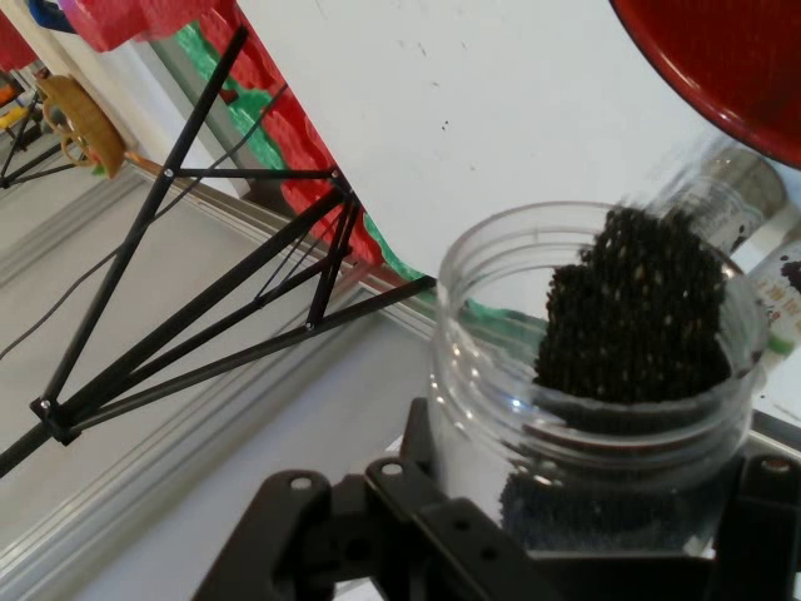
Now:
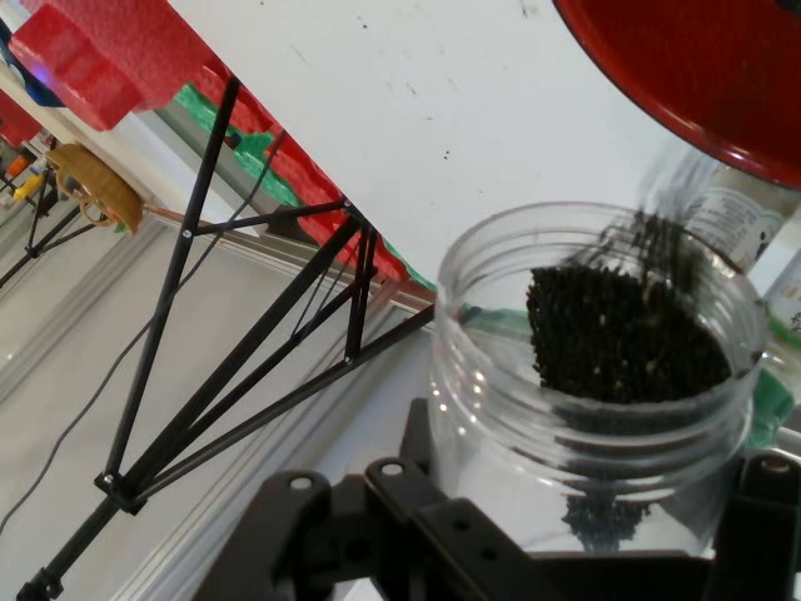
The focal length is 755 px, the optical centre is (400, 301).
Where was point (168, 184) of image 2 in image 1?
[155, 133]
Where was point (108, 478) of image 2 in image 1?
[44, 404]
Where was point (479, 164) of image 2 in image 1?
[476, 138]
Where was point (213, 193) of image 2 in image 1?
[199, 143]
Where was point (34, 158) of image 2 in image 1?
[21, 90]
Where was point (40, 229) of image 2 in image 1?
[15, 162]
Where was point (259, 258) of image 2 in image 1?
[230, 222]
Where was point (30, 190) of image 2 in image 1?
[12, 121]
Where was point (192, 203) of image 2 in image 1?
[179, 143]
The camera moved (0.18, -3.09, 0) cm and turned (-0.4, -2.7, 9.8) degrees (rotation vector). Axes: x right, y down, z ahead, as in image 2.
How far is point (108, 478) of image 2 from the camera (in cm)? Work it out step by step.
In image 1: (44, 404)
Lens distortion: small
Corrected for the turn = (44, 404) rotated by (0.4, 2.7, -9.8) degrees = (108, 451)
Disparity in y = 451 - 478 = -27 px
Pixels from centre = 451 - 301 = 150 px
Depth = (focal length * move down - pixels from centre * move ahead) / disparity = (755 * (-3.09) - 150 * 0) / (-27) = (-2332.95 - 0) / (-27) = -2332.95 / (-27) = 86.4 cm
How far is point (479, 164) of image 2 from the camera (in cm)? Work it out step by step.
In image 1: (476, 138)
Lens distortion: small
Corrected for the turn = (476, 138) rotated by (0.4, 2.7, -9.8) degrees = (483, 118)
Disparity in y = 118 - 164 = -46 px
Pixels from centre = 118 - 301 = -183 px
Depth = (focal length * move down - pixels from centre * move ahead) / disparity = (755 * (-3.09) - (-183) * 0) / (-46) = (-2332.95 - 0) / (-46) = -2332.95 / (-46) = 50.7 cm
